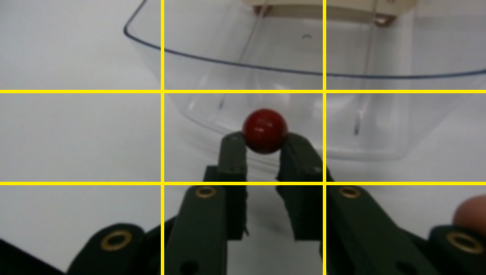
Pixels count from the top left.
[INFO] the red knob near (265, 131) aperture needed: 1.8 centimeters
